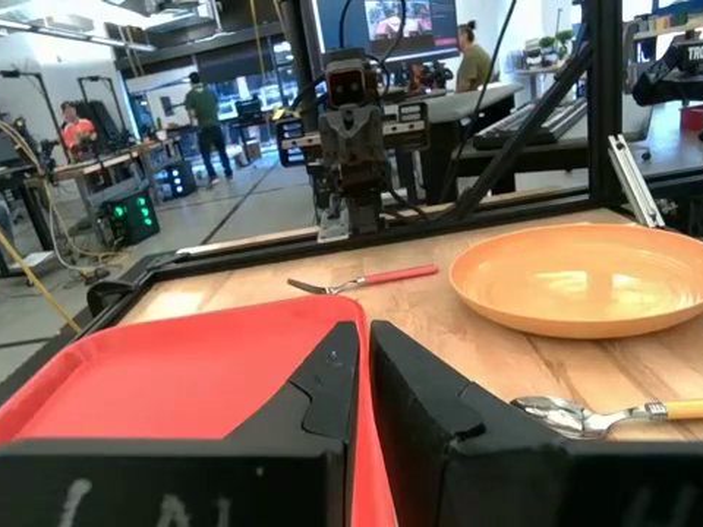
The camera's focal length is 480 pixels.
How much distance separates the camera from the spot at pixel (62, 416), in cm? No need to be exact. 43 cm.
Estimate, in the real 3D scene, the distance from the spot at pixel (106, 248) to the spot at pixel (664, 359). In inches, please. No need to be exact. 192 in.
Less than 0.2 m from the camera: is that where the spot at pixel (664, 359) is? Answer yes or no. No.
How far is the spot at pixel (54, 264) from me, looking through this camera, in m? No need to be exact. 4.21 m.
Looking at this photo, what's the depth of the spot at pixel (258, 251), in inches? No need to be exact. 31 in.
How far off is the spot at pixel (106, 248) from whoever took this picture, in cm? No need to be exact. 447 cm.
